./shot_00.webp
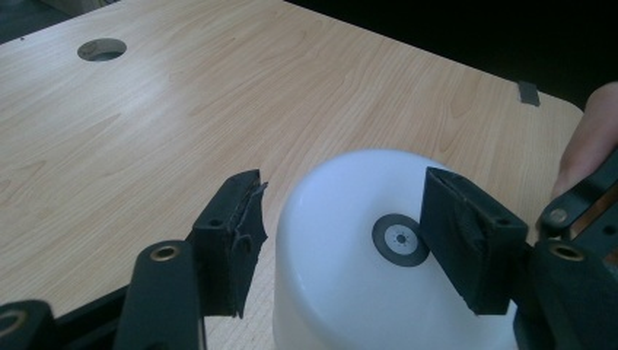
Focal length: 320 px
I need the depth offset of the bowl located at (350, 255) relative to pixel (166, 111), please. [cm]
Approx. -20.4 cm
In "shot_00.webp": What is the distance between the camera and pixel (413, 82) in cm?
Approx. 37.6 cm
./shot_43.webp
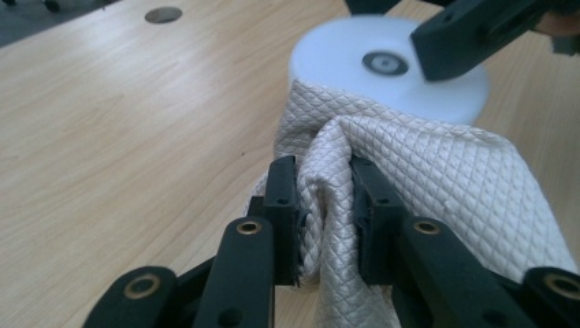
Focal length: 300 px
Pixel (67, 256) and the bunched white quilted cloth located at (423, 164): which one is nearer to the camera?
The bunched white quilted cloth located at (423, 164)
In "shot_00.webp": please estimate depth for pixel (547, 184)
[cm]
Approx. 29.3 cm
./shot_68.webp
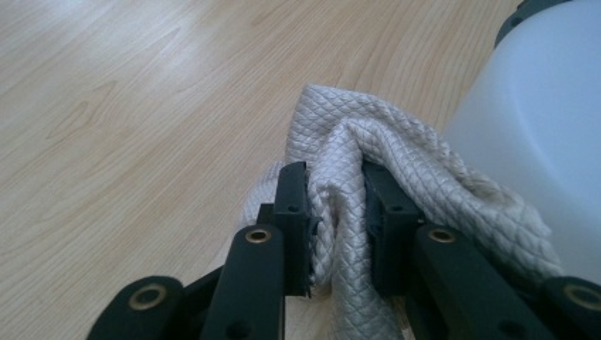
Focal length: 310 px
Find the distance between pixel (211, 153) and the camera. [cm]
Approx. 20.0 cm
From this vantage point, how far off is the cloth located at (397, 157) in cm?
Approx. 8.5 cm
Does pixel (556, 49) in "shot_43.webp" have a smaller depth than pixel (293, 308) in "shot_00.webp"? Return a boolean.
False
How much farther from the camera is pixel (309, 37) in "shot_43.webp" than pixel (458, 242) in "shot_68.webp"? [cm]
7.2 cm
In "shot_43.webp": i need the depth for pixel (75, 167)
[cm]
Approx. 23.8 cm
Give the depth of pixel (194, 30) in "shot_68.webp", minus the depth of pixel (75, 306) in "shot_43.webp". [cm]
8.6 cm
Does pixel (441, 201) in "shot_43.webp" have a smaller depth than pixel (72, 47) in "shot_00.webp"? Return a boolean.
True
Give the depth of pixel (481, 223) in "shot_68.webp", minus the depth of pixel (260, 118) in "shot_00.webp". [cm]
-24.1 cm
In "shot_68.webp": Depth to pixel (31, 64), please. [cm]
Approx. 24.2 cm
